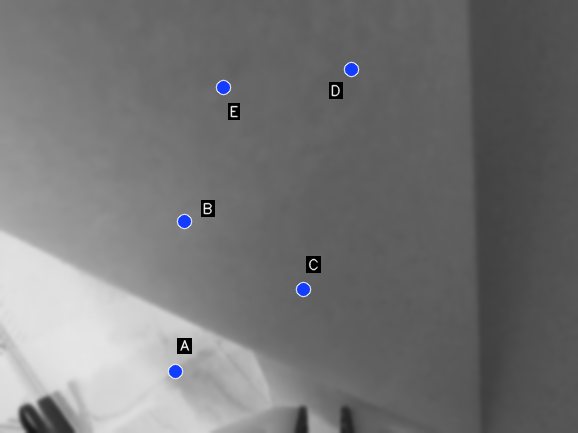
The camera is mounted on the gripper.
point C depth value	7.7 cm
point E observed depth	6.9 cm
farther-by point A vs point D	10.8 cm
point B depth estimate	7.8 cm
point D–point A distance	13.1 cm
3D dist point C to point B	1.9 cm
